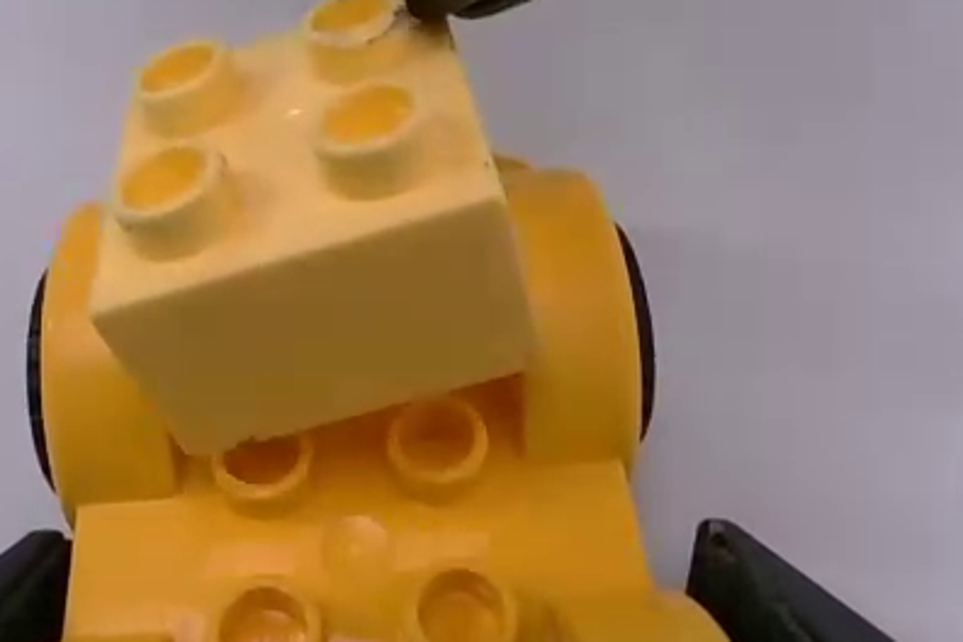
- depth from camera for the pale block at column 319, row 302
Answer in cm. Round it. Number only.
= 7
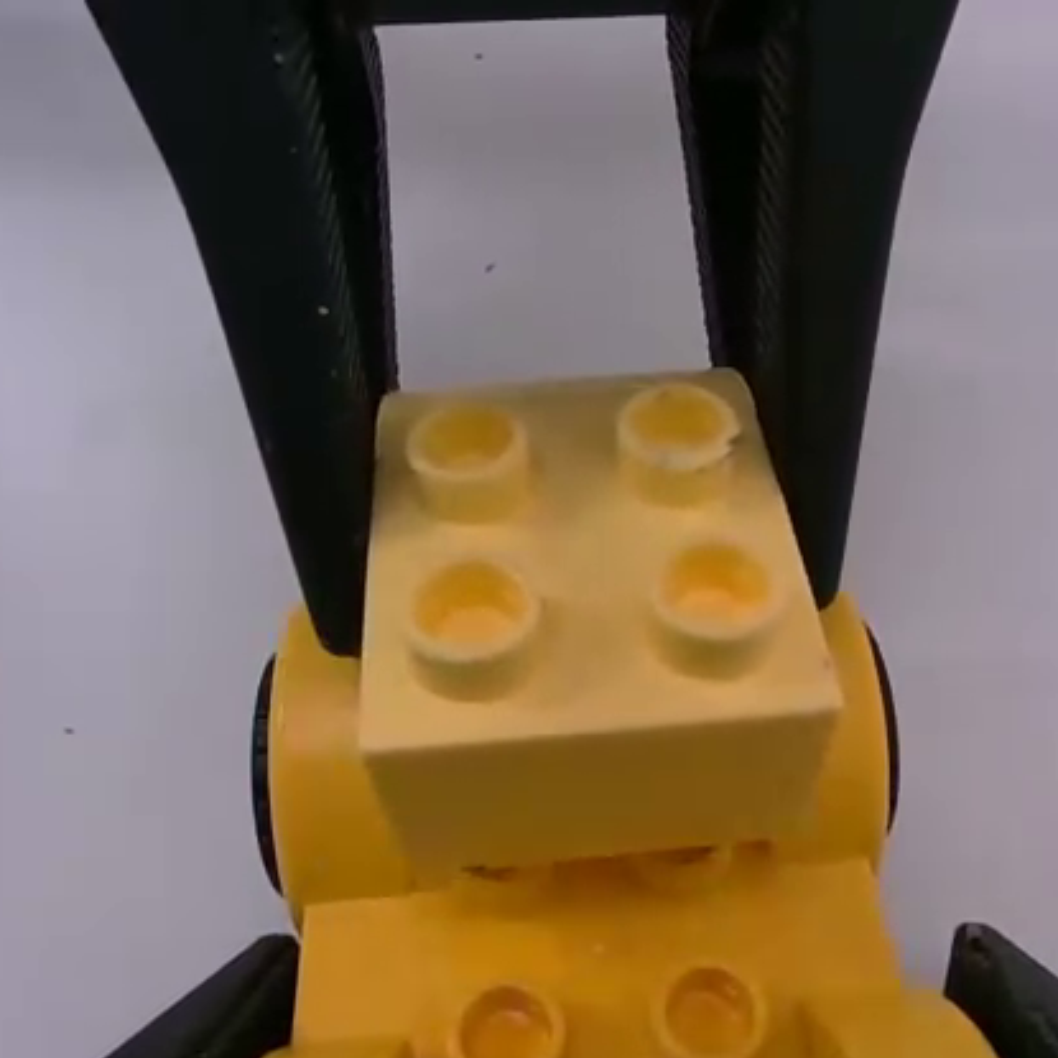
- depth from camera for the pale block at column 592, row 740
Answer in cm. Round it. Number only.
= 7
